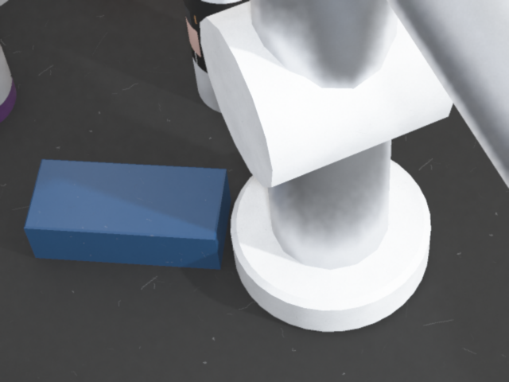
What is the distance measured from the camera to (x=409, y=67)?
24.86 inches

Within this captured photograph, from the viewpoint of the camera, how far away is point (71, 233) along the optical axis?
79.8 centimetres

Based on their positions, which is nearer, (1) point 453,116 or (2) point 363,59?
(2) point 363,59

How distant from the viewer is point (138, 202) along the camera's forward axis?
80.4cm

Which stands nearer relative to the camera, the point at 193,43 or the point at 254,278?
the point at 254,278

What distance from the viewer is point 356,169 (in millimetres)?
687

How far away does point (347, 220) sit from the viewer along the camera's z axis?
727mm

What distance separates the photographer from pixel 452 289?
2.608 feet

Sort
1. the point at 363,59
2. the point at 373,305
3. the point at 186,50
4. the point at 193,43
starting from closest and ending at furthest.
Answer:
1. the point at 363,59
2. the point at 373,305
3. the point at 193,43
4. the point at 186,50

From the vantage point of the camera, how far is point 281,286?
0.77m

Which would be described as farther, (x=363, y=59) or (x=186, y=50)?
(x=186, y=50)

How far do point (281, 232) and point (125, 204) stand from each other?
11.1 centimetres

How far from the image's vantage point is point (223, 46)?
634mm

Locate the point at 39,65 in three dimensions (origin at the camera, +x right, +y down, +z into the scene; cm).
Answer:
(-16.1, -9.4, 92.8)

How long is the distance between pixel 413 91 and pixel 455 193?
0.21 metres

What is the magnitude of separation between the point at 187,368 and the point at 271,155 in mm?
203

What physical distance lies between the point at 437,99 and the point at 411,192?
0.515ft

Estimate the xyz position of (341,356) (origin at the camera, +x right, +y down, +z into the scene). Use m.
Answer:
(0.054, 0.103, 0.773)

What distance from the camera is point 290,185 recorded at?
707mm

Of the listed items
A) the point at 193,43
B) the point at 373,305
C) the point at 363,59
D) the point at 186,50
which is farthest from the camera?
the point at 186,50

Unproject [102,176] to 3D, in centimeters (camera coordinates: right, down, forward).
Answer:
(-10.0, -1.0, 81.8)

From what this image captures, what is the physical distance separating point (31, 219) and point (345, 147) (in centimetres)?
24.9

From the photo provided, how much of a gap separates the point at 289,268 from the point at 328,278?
26 millimetres
